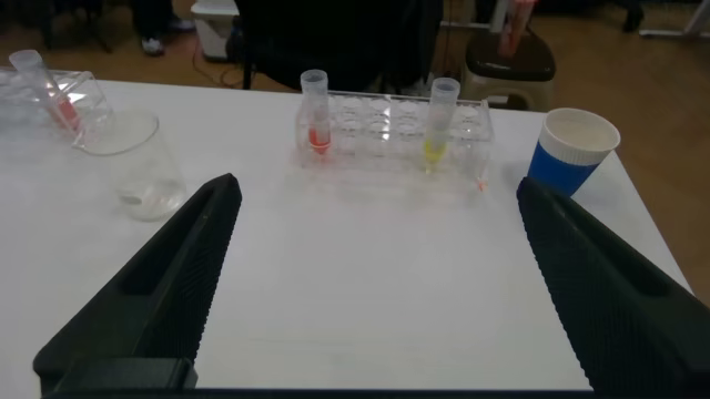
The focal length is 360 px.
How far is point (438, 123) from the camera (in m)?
0.416
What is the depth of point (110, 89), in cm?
62.5
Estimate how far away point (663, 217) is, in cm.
132.5
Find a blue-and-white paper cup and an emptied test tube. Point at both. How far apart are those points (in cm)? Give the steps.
Blue-and-white paper cup: at (580, 137), depth ≈ 39.8 cm
Emptied test tube: at (314, 78), depth ≈ 41.4 cm
Offset in the image plane ≈ 30.6 cm
Depth offset = 41.4 - 39.8 = 1.6 cm
Distance = √(offset in the image plane² + depth offset²) = √(30.6² + 1.6²) = 30.6 cm
